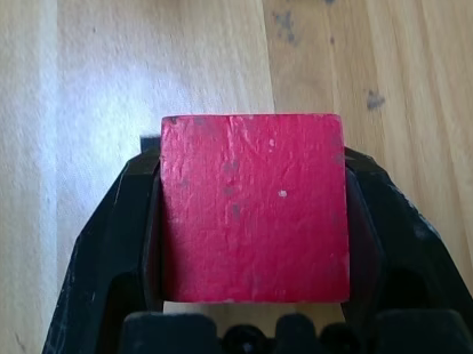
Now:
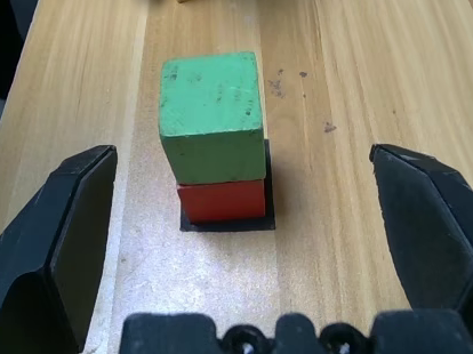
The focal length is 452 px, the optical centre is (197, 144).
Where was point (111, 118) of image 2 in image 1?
[16, 90]
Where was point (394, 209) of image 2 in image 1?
on the gripper
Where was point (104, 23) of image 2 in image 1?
out of view
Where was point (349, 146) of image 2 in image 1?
[405, 132]
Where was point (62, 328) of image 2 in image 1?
on the gripper
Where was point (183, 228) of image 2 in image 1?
hidden
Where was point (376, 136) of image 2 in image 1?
[447, 111]
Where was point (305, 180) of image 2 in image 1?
hidden
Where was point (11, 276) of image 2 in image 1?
on the gripper
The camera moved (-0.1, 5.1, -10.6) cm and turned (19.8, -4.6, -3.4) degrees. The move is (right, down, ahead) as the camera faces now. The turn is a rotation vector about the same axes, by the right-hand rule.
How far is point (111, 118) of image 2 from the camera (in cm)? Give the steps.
In image 1: (16, 90)
Lens distortion: small
Corrected for the turn = (16, 90) rotated by (-19.8, 4.6, 3.4) degrees = (54, 238)
Shift in y = 238 - 118 = 120 px
Pixels from centre = 238 - 144 = 94 px
Depth = (focal length * move down - pixels from centre * move ahead) / shift = (452 * 5.1 - 94 * (-10.6)) / 120 = (2305.2 - (-996.4)) / 120 = 3301.6 / 120 = 27.5 cm
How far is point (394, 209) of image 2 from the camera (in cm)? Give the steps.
In image 1: it moves with the camera, so can't triangulate
Depth by eye ≈ 10.9 cm
